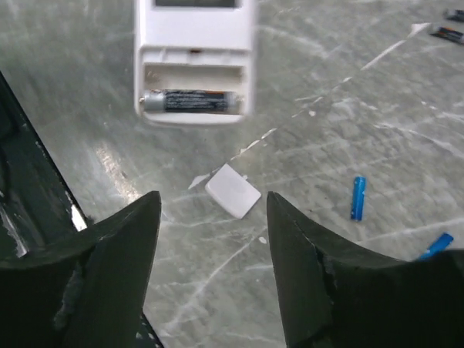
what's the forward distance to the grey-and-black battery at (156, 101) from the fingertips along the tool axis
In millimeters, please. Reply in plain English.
Moving straight along its axis, the tool tip reaches the level of the grey-and-black battery at (156, 101) after 26 mm.
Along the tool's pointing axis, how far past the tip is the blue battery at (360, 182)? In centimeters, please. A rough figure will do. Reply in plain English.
Along where the gripper points, the separation between its tips and the blue battery at (360, 182) is 10 cm.
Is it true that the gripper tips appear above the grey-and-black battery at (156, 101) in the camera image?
No.
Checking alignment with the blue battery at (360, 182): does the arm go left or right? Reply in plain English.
To line up with the blue battery at (360, 182), the gripper must shift right.
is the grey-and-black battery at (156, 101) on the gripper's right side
no
